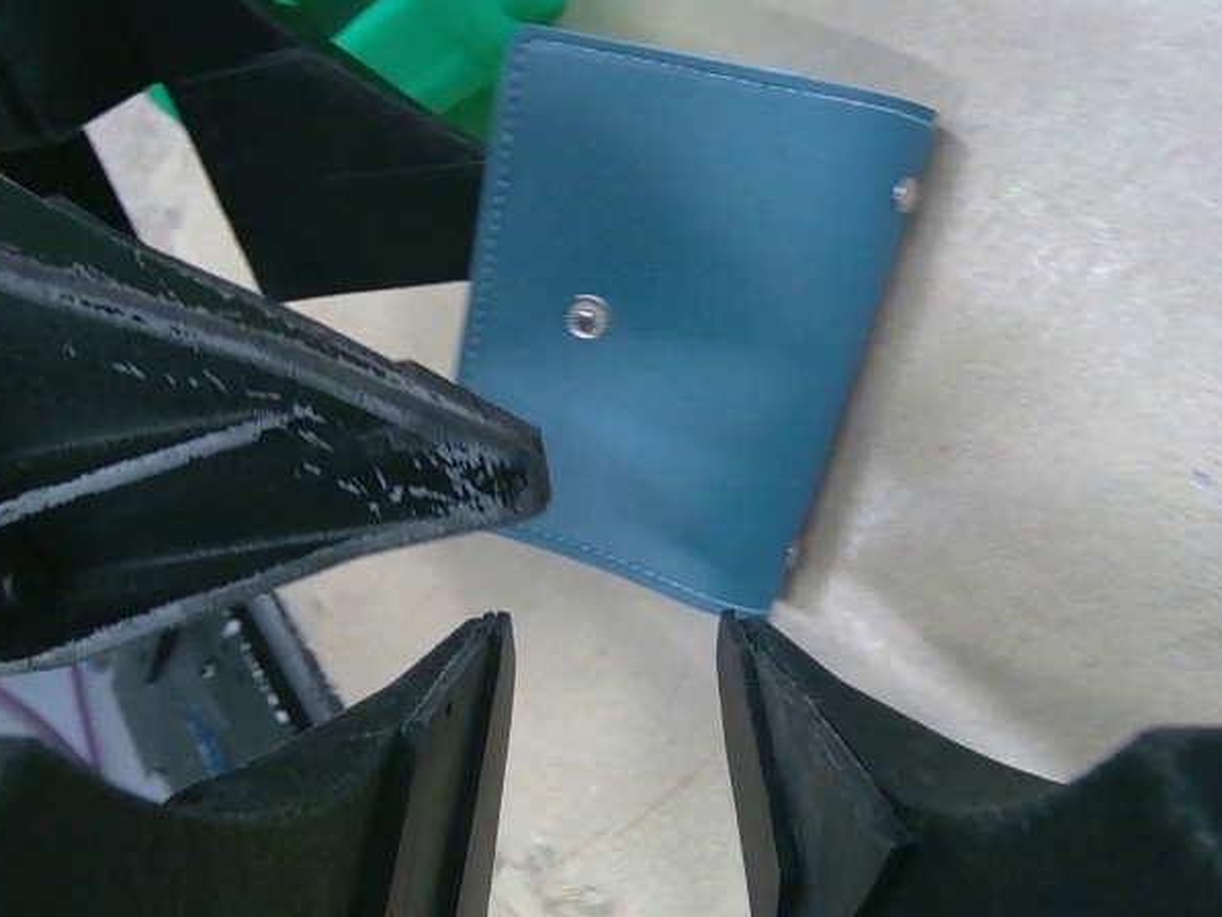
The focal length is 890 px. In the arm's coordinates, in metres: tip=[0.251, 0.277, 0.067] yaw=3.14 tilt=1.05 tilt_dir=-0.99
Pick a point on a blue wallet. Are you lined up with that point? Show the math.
Blue wallet: pixel (699, 199)
Where the gripper would land if lowered vertically: (765, 567)
Offset right in the picture ≈ -0.003 m
Offset up in the picture ≈ 0.072 m
Picture right, in the arm's axes = (cos(yaw), sin(yaw)) = (cos(3.14), sin(3.14)) = (-1.000, 0.002)
Picture up, in the arm's axes = (-sin(yaw), cos(yaw)) = (-0.002, -1.000)
Move = offset right × picture right + offset up × picture up = -0.003 × (-1.000, 0.002) + 0.072 × (-0.002, -1.000) = (0.003, -0.072) m
New position = tip + move = (0.251, 0.277) + (0.003, -0.072) = (0.254, 0.205) m
Length of the move = √(0.003² + (-0.072)²) = 0.072 m
Lined up (within 0.02 m)? 0.072 ≥ 0.02, so no
